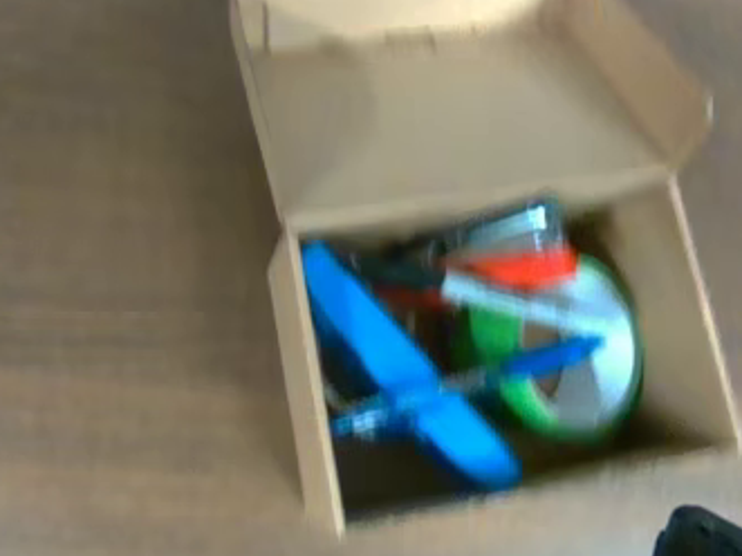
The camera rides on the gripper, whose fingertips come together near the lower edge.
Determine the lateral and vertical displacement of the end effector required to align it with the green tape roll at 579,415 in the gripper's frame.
Shift 13.6 cm right and 14.7 cm down.
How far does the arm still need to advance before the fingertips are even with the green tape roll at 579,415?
Looks like 22.9 cm.
